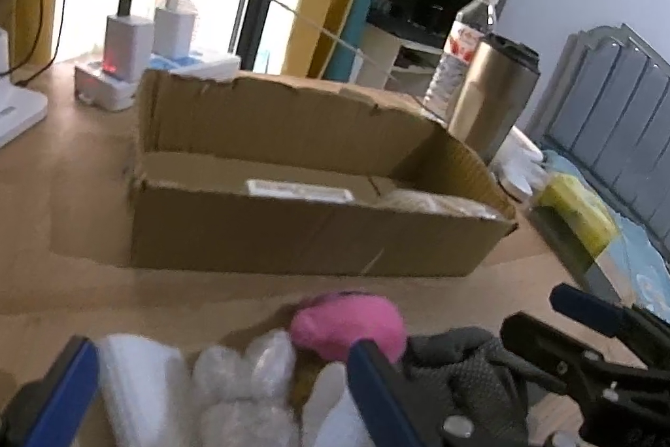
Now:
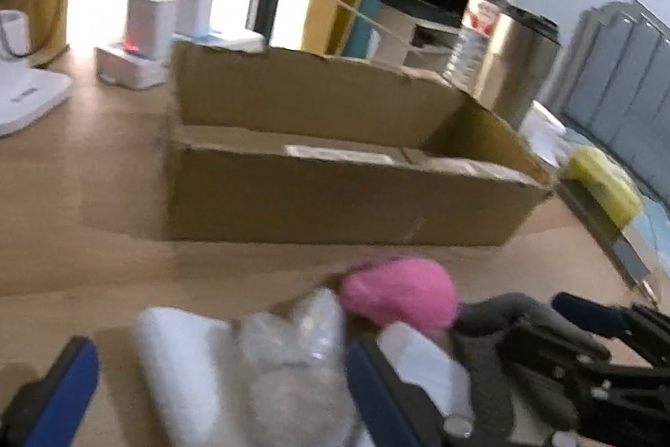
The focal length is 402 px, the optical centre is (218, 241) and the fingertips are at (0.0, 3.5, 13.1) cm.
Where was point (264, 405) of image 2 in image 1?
[213, 435]
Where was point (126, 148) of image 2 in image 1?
[96, 171]
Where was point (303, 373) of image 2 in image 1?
[251, 407]
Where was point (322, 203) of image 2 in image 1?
[278, 237]
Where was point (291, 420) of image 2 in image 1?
out of view
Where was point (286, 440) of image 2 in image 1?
out of view
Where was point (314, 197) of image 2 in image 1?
[269, 232]
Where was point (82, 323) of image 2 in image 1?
[44, 345]
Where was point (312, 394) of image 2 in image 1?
[258, 428]
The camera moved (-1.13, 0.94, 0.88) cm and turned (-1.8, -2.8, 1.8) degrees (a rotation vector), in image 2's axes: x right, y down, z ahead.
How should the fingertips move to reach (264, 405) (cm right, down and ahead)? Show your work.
In image 1: (213, 435)
Lens distortion: too large to triangulate
Estimated depth ~ 12.2 cm
Right of the camera ~ 1.5 cm
Down from the camera ~ 5.3 cm
Offset = (right, down, depth) - fingertips = (1.5, 5.3, 12.2) - (0.0, 3.5, 13.1) = (1.5, 1.8, -0.9) cm
If I closed now, would that point be between the fingertips? maybe
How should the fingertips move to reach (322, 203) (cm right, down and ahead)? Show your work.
In image 1: (278, 237)
Lens distortion: too large to triangulate
Estimated depth ~ 19.6 cm
Right of the camera = (x - centre x) * depth / focal length = (322 - 218) * 19.6 / 402 = 5.1 cm
Down from the camera = (y - centre y) * depth / focal length = (203 - 241) * 19.6 / 402 = -1.9 cm
Offset = (right, down, depth) - fingertips = (5.1, -1.9, 19.6) - (0.0, 3.5, 13.1) = (5.1, -5.4, 6.5) cm
If I closed now, would that point be between the fingertips? no
